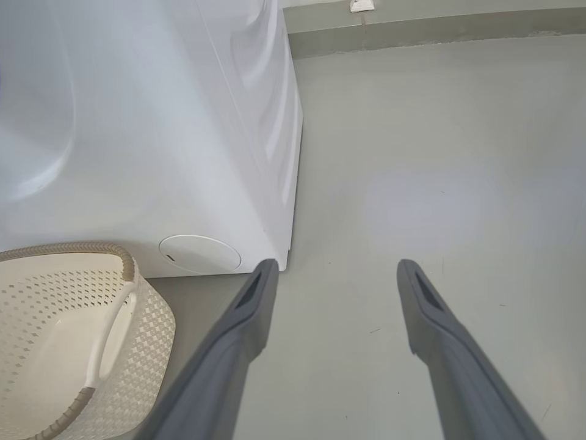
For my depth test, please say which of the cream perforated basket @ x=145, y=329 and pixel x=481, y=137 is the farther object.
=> Pixel x=481, y=137 is further.
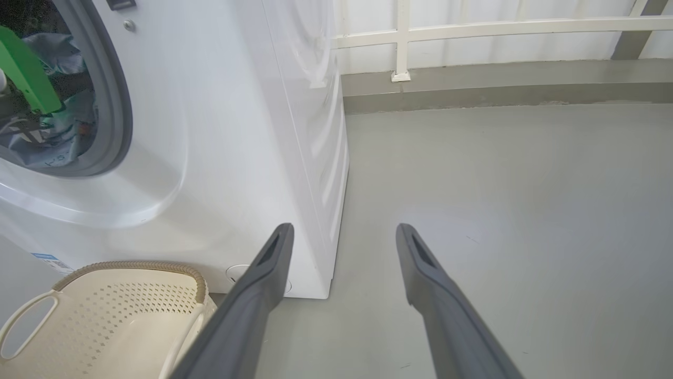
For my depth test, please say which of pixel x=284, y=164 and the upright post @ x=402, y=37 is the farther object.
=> The upright post @ x=402, y=37 is further.
